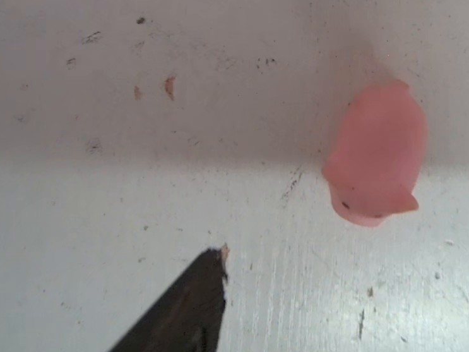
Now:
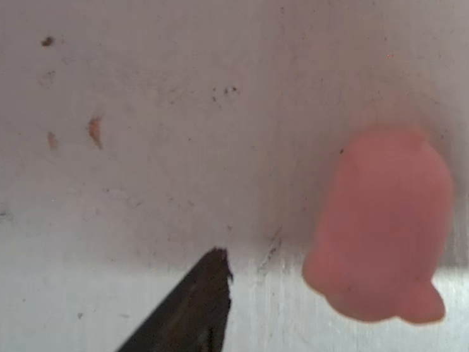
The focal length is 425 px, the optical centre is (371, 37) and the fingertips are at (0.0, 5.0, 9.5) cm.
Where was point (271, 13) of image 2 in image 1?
[302, 7]
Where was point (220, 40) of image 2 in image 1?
[265, 25]
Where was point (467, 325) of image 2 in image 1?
[437, 243]
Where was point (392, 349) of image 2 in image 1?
[380, 260]
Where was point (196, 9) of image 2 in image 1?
[249, 2]
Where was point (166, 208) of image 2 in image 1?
[217, 146]
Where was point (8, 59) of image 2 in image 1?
[110, 32]
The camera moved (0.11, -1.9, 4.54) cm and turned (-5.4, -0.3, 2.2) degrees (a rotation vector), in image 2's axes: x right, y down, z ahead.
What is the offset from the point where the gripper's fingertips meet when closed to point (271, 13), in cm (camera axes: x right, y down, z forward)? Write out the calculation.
Same point in image 1: (302, 7)
Lens distortion: small
With the camera's turn undone = (302, 7) rotated by (5.4, 0.3, -2.2) degrees = (302, -31)
Shift in y = -31 - 13 = -44 px
Pixels from centre = -31 - 37 = -68 px
Depth = (focal length × move down - pixels from centre × move ahead) / shift = (425 × (-1.9) - (-68) × 4.54) / (-44) = (-807.5 - (-308.72)) / (-44) = -498.78 / (-44) = 11.3 cm
Right of the camera = (x - centre x) × depth / focal length = (271 - 371) × 11.3 / 425 = -2.7 cm
Down from the camera = (y - centre y) × depth / focal length = (13 - 37) × 11.3 / 425 = -0.6 cm
Offset = (right, down, depth) - fingertips = (-2.7, -0.6, 11.3) - (0.0, 5.0, 9.5) = (-2.7, -5.6, 1.8) cm
Between the fingers? no
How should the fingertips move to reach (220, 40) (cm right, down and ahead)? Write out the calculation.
Same point in image 1: (265, 25)
Lens distortion: small
With the camera's turn undone = (265, 25) rotated by (5.4, 0.3, -2.2) degrees = (266, -11)
Shift in y = -11 - 40 = -51 px
Pixels from centre = -11 - 37 = -48 px
Depth = (focal length × move down - pixels from centre × move ahead) / shift = (425 × (-1.9) - (-48) × 4.54) / (-51) = (-807.5 - (-217.92)) / (-51) = -589.58 / (-51) = 11.6 cm
Right of the camera = (x - centre x) × depth / focal length = (220 - 371) × 11.6 / 425 = -4.1 cm
Down from the camera = (y - centre y) × depth / focal length = (40 - 37) × 11.6 / 425 = 0.1 cm
Offset = (right, down, depth) - fingertips = (-4.1, 0.1, 11.6) - (0.0, 5.0, 9.5) = (-4.1, -4.9, 2.1) cm
Between the fingers? no
